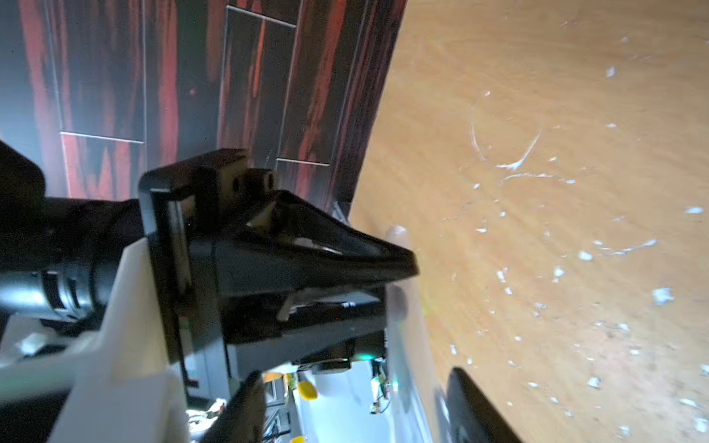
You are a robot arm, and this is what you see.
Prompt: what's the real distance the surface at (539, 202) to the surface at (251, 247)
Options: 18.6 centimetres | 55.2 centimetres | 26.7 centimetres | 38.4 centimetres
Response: 26.7 centimetres

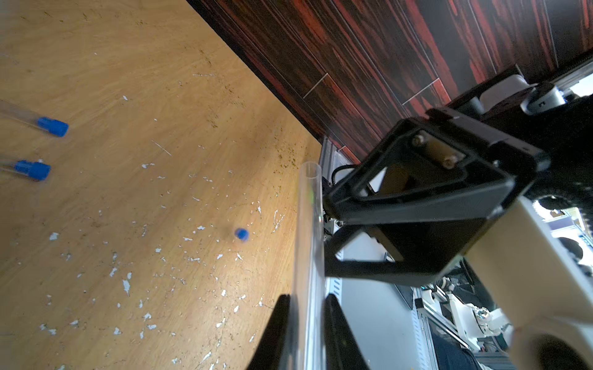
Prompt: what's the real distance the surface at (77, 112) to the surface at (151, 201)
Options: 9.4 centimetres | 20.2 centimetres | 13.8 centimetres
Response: 13.8 centimetres

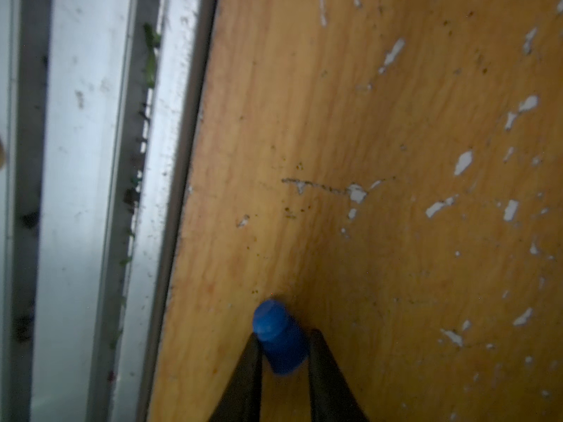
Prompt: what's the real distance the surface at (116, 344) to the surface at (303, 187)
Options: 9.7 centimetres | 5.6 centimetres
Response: 9.7 centimetres

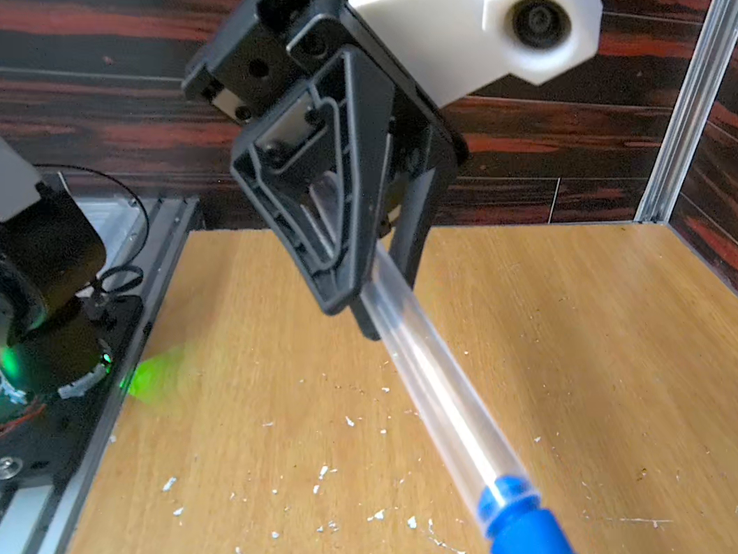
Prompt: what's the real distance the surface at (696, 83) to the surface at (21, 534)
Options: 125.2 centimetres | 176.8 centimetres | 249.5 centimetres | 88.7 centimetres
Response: 88.7 centimetres

